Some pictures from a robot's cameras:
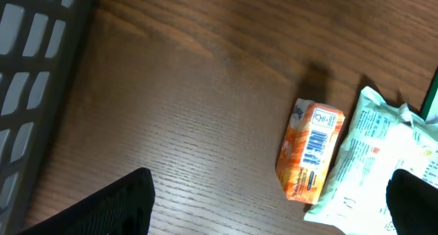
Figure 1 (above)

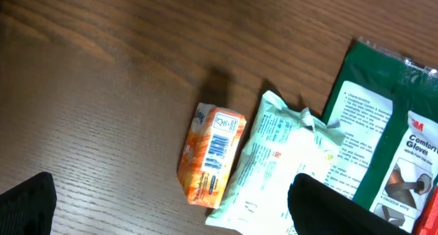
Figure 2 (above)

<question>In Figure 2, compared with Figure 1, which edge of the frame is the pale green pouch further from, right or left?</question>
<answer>Right.</answer>
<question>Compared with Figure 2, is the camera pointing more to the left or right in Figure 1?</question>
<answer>Left.</answer>
